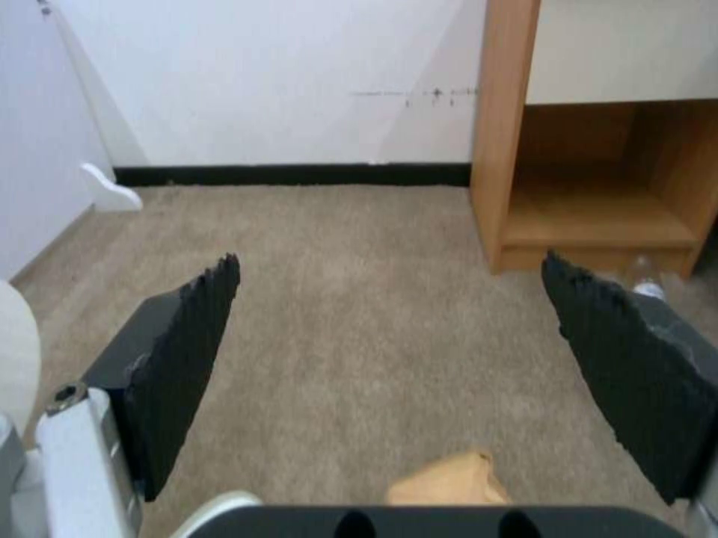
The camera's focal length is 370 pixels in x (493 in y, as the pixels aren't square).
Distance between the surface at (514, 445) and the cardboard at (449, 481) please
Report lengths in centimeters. ~16 cm
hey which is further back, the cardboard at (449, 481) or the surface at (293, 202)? the surface at (293, 202)
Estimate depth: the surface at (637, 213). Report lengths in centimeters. ~78 cm
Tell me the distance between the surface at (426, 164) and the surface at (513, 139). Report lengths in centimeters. ~40 cm
